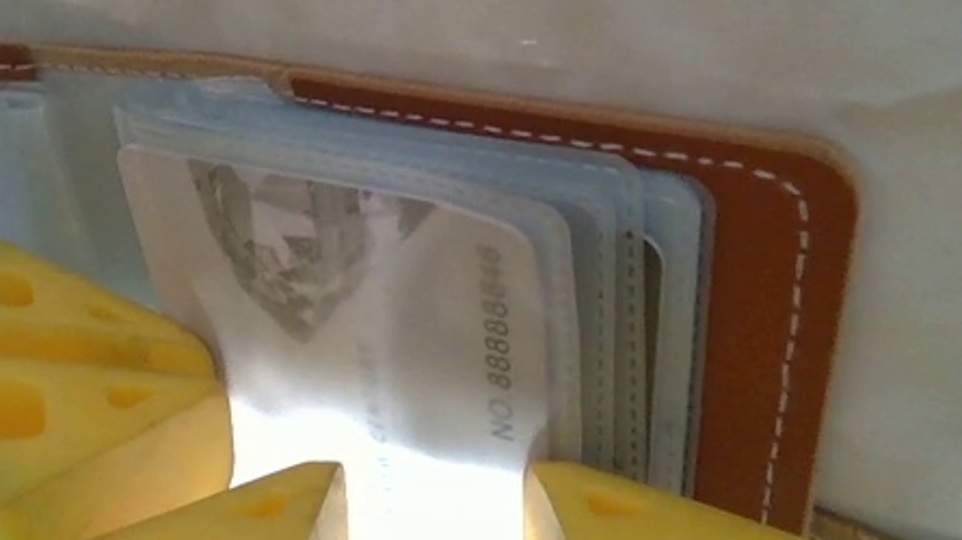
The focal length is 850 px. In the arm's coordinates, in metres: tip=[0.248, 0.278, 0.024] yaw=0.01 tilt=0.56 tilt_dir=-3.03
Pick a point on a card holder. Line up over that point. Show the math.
Card holder: pixel (764, 303)
Where the gripper would land: (459, 476)
Error right in the image ≈ 0.026 m
Error up in the image ≈ 0.030 m
Image right, in the arm's axes = (cos(yaw), sin(yaw)) = (cos(0.01), sin(0.01)) = (1.000, 0.010)
Image up, in the arm's axes = (-sin(yaw), cos(yaw)) = (-0.010, 1.000)
Move = error right × image right + error up × image up = 0.026 × (1.000, 0.010) + 0.030 × (-0.010, 1.000) = (0.026, 0.030) m
Goal = tip + move = (0.248, 0.278) + (0.026, 0.030) = (0.274, 0.308) m
Distance to move = √(0.026² + 0.030²) = 0.040 m
Lined up before the move (within 0.02 m)? 0.040 ≥ 0.02, so no
